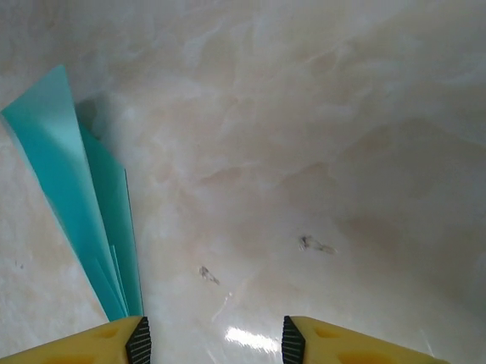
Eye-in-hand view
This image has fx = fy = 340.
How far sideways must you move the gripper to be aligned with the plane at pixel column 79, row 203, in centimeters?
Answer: Left by 7.6 cm.
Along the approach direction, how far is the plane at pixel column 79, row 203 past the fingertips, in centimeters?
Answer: 10.1 cm.
